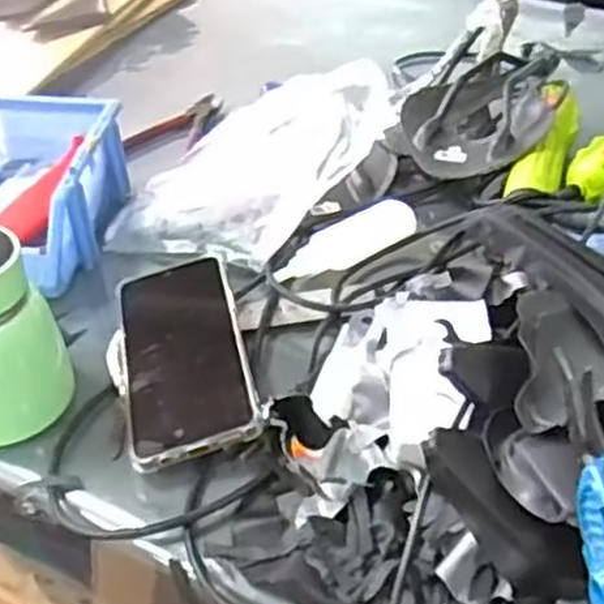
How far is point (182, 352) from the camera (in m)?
0.544
